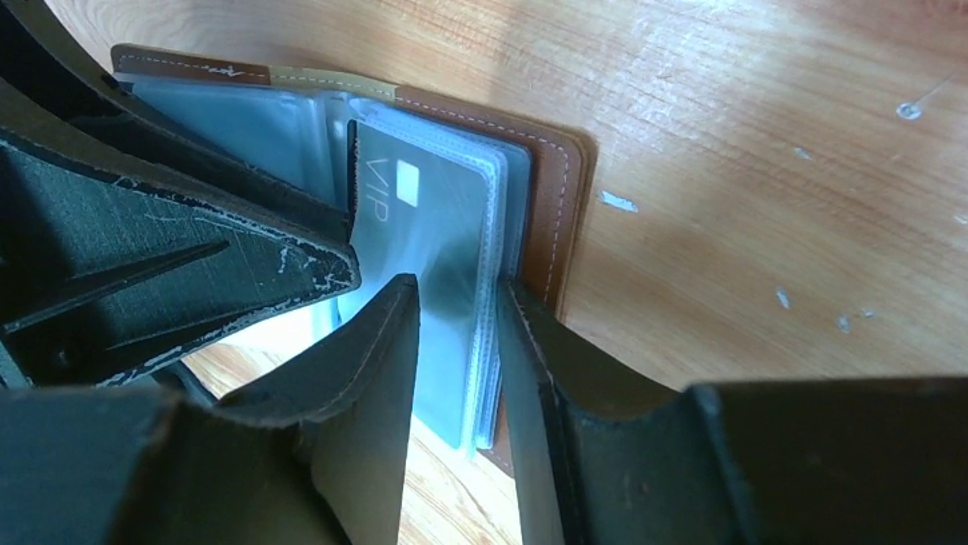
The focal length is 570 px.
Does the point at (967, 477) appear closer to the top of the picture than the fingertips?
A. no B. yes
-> A
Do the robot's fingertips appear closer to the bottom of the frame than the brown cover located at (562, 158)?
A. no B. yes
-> B
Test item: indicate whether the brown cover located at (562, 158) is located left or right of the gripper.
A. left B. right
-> B
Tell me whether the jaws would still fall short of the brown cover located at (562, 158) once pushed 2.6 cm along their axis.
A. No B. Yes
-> A
